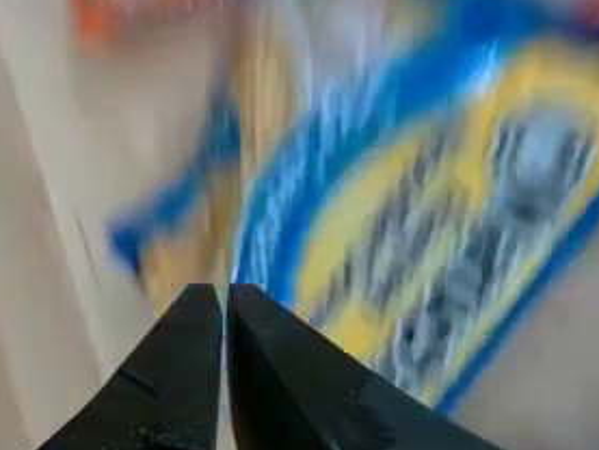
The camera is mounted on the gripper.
Operator: The blue-and-yellow packet at <496, 204> and the spot at <180, 334>: which of them is farther from the lens?
Robot: blue-and-yellow packet at <496, 204>
Operator: What is the depth value of the spot at <431, 11>? Report lengths in cm. Roughly is fine. Digits only.
Robot: 21
Operator: How far apart, point to point, are the spot at <390, 24> and the blue-and-yellow packet at <496, 204>? Report lengths in cm. Roughly is fine. Digits only.
Robot: 7
Operator: Which is closest to the camera between the spot at <558, 252> and the spot at <161, 290>?
Robot: spot at <558, 252>
Operator: Estimate the true distance between the spot at <558, 252> and the spot at <161, 290>. Report lengths in cm. Roughly is fine. Digits only.
Robot: 11
Operator: Let me know the depth of the spot at <390, 24>. Report lengths in cm. Roughly is fine. Digits only.
Robot: 22
Operator: I need the actual distance from the spot at <431, 11> to the spot at <180, 334>, not the on-screen one. Report lengths in cm. Roughly is fine. Digits only.
Robot: 16
Operator: Compute the depth of the spot at <156, 24> in camera coordinates. Report lengths in cm. Roughly is fine. Digits only.
Robot: 26
